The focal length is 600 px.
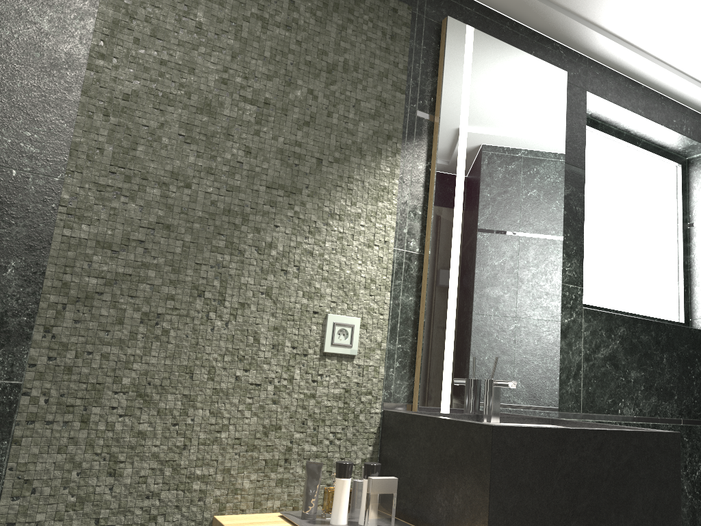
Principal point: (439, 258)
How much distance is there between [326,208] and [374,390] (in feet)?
2.14

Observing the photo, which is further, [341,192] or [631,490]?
[341,192]

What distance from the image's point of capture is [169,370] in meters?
1.73

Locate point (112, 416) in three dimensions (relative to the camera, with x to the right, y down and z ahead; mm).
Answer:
(-898, 431, 1638)

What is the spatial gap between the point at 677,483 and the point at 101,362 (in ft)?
5.87

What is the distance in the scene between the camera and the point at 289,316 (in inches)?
76.8

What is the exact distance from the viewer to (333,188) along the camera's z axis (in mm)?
2101

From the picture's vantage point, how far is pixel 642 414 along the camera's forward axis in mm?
2822

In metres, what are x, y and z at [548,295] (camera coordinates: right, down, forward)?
(0.46, 0.16, 2.54)

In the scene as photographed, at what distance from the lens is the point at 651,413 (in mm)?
2858

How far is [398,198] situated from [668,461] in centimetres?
130

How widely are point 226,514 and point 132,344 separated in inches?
22.3

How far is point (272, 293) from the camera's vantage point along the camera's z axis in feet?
6.33

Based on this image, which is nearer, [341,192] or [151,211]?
[151,211]

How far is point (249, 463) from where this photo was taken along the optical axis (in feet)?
5.95

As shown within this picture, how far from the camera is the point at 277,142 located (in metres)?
2.01

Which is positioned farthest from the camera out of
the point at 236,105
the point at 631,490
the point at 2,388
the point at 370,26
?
the point at 370,26

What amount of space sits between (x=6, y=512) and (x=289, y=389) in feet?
2.50

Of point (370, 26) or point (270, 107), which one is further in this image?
point (370, 26)

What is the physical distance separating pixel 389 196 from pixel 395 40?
2.08 ft

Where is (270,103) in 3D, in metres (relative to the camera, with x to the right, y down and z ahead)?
(-0.57, -0.52, 2.02)

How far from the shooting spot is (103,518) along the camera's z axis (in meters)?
1.59

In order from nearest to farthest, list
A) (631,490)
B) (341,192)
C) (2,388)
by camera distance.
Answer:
(2,388), (631,490), (341,192)
